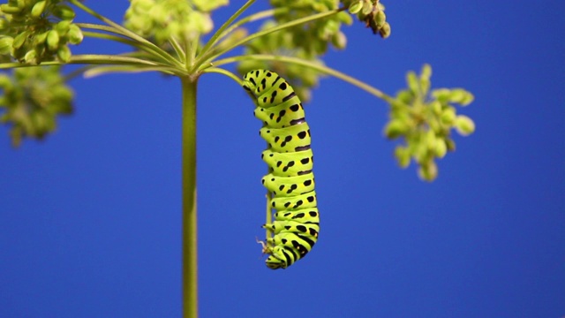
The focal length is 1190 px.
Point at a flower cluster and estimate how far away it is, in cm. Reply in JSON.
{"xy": [426, 122], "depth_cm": 22.3}
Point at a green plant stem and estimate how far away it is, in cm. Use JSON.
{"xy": [312, 66], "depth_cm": 22.8}
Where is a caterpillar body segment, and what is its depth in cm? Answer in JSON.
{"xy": [286, 169], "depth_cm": 25.3}
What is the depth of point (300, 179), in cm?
25.4
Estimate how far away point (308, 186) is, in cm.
25.6
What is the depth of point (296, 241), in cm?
25.7
